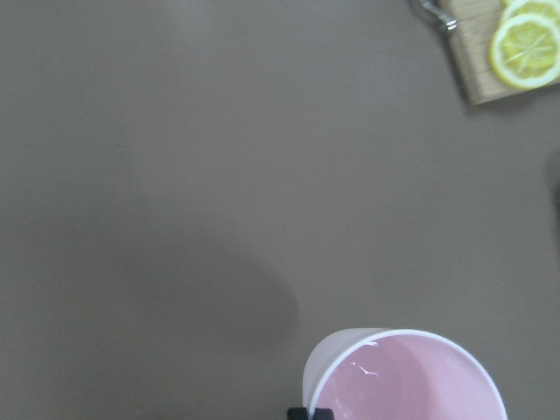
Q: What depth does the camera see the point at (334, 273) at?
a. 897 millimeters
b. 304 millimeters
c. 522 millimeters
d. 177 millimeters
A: b
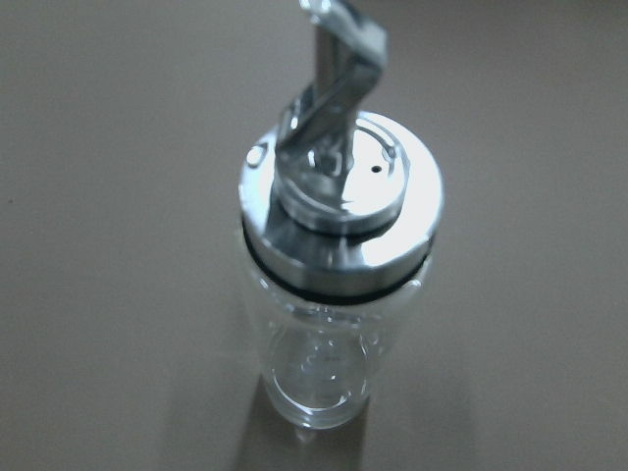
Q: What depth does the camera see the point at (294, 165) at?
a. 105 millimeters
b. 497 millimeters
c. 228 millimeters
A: a
